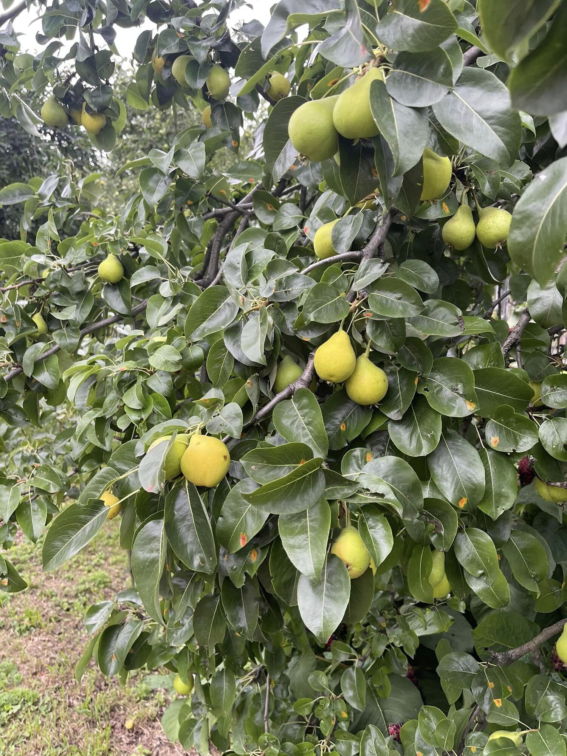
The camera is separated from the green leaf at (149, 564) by 24.2 inches.
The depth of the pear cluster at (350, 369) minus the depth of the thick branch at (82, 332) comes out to -21.4 inches.
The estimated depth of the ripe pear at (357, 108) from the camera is 22.0 inches.
